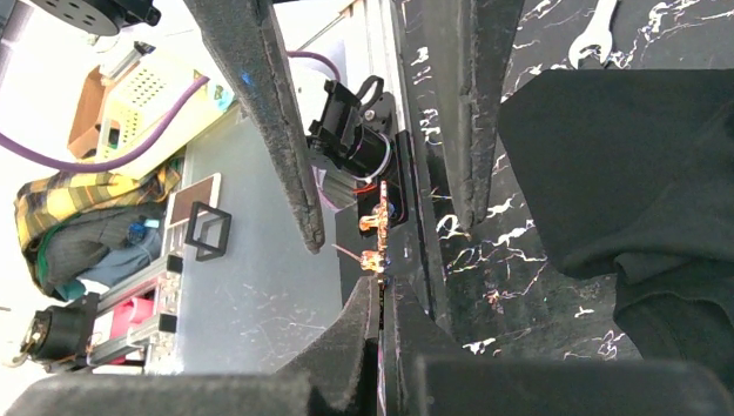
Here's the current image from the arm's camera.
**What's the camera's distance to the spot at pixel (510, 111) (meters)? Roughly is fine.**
0.54 meters

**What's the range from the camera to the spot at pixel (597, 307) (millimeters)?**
415 millimeters

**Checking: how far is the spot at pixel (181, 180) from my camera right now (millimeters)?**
1042 millimeters

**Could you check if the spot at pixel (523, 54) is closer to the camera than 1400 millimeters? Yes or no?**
Yes

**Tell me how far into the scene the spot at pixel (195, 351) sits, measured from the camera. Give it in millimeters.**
801 millimeters

